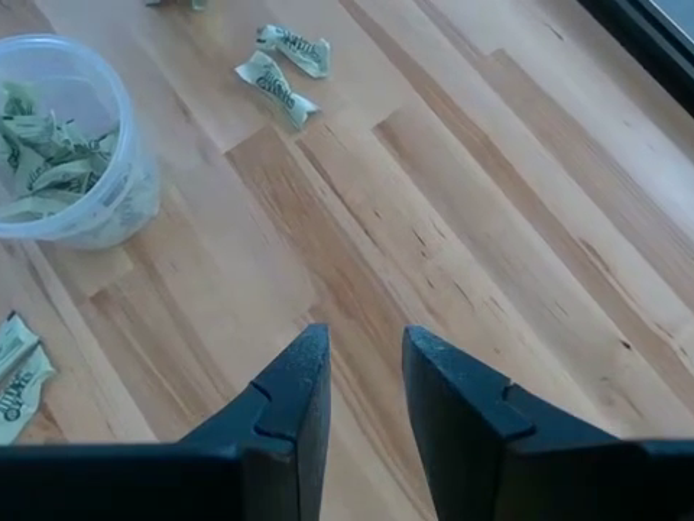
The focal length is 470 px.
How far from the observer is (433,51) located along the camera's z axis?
33.5cm

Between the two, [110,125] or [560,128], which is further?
[560,128]

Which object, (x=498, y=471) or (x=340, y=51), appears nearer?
(x=498, y=471)

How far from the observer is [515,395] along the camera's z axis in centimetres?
7.2

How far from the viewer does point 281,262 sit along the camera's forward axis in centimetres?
29.9

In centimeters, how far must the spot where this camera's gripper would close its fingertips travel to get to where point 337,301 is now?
18.6

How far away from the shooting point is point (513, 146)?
32.2cm

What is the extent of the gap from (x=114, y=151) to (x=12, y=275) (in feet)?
0.457

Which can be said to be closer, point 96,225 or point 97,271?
point 96,225

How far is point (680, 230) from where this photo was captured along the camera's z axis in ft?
1.028

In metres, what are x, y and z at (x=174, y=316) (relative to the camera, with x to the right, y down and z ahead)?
(-0.108, 0.035, 0.289)

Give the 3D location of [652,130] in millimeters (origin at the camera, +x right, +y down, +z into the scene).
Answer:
(210, -89, 327)

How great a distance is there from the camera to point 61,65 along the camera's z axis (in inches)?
9.57

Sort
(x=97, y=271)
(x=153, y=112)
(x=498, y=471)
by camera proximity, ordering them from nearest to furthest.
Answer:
(x=498, y=471) → (x=97, y=271) → (x=153, y=112)

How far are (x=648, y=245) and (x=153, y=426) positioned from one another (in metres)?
0.332

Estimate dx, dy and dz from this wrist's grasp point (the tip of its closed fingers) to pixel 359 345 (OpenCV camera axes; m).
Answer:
(0.001, 0.033, 0.181)

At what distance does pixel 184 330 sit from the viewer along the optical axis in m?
0.288

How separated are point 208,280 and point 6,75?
157mm

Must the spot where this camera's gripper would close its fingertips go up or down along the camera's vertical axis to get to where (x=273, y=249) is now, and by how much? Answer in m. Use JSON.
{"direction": "up", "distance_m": 0.026}

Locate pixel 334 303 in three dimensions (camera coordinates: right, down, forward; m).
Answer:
(-0.008, 0.027, 0.295)

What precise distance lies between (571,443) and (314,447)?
0.038 meters

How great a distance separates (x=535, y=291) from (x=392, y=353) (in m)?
0.100

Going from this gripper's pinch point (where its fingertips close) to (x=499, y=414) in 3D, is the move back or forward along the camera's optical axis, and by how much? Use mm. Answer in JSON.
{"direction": "back", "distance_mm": 44}

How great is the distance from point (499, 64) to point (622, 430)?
25.2 cm

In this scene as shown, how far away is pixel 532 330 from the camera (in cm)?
29.6

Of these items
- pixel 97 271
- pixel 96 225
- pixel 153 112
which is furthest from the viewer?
pixel 153 112

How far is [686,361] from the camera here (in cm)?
29.6
